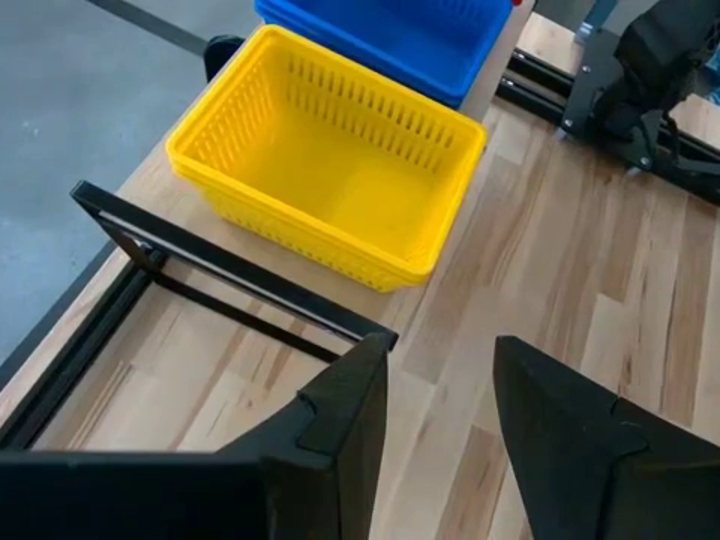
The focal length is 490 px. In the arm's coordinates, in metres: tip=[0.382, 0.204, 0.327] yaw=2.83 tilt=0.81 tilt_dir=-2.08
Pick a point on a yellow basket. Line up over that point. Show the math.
Yellow basket: at (327, 158)
Spot straight below the gripper: (338, 466)
Error right in the picture ~ -0.032 m
Error up in the picture ~ 0.189 m
Picture right, in the arm's axes = (cos(yaw), sin(yaw)) = (cos(2.83), sin(2.83)) = (-0.952, 0.307)
Picture up, in the arm's axes = (-sin(yaw), cos(yaw)) = (-0.307, -0.952)
Move = error right * picture right + error up * picture up = -0.032 * (-0.952, 0.307) + 0.189 * (-0.307, -0.952) = (-0.028, -0.190) m
Goal = tip + move = (0.382, 0.204) + (-0.028, -0.190) = (0.354, 0.014) m
Distance to move = sqrt((-0.028)**2 + (-0.190)**2) = 0.192 m
Lined up before moving (within 0.02 m)? 0.192 >= 0.02, so no
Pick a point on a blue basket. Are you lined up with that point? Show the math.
Blue basket: at (423, 39)
Spot straight below the gripper: (338, 466)
Error right in the picture ~ 0.038 m
Error up in the picture ~ 0.317 m
Picture right, in the arm's axes = (cos(yaw), sin(yaw)) = (cos(2.83), sin(2.83)) = (-0.952, 0.307)
Picture up, in the arm's axes = (-sin(yaw), cos(yaw)) = (-0.307, -0.952)
Move = error right * picture right + error up * picture up = 0.038 * (-0.952, 0.307) + 0.317 * (-0.307, -0.952) = (-0.133, -0.290) m
Goal = tip + move = (0.382, 0.204) + (-0.133, -0.290) = (0.249, -0.086) m
Distance to move = sqrt((-0.133)**2 + (-0.290)**2) = 0.319 m
Lined up (within 0.02 m)? 0.319 >= 0.02, so no
